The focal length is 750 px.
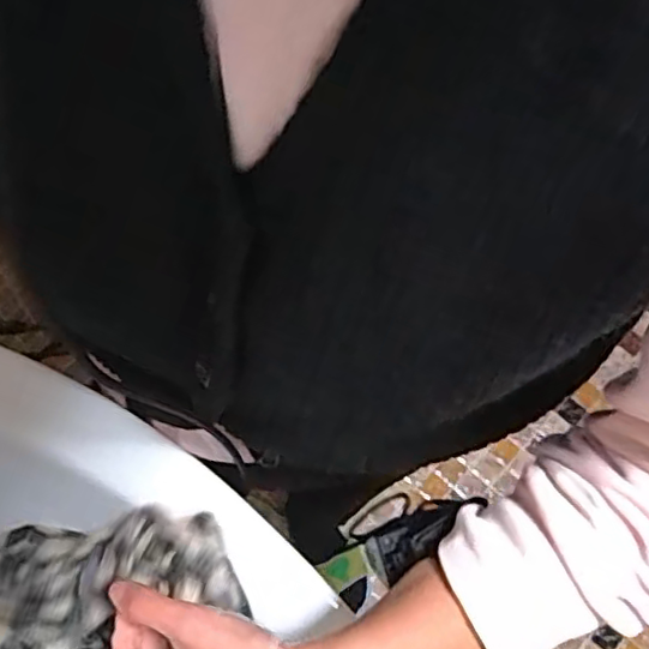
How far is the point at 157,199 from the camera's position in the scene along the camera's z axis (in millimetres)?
266

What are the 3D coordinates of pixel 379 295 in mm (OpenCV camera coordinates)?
(18, -8, 268)

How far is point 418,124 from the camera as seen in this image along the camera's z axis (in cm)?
21.6

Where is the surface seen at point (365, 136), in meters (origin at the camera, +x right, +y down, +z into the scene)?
(0.010, -0.051, 0.223)

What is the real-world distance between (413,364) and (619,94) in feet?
0.415

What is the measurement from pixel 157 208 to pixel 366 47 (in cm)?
10.0

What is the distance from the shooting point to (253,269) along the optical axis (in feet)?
0.930

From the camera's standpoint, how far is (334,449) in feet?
1.315

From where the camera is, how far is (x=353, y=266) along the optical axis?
0.855 ft

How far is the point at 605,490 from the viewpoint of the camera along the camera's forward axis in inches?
13.17

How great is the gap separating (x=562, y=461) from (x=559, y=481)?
0.040 feet

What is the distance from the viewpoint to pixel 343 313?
0.280 meters

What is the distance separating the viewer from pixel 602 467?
1.126 feet

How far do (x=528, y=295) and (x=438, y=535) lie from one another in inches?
7.15

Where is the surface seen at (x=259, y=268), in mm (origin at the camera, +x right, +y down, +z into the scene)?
(-25, -19, 280)

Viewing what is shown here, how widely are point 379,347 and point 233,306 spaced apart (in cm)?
6.3

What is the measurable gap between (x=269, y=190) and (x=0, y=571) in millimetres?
355

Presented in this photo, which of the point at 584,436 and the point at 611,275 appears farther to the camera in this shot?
the point at 584,436

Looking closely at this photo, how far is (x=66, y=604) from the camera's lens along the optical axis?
45.2 cm
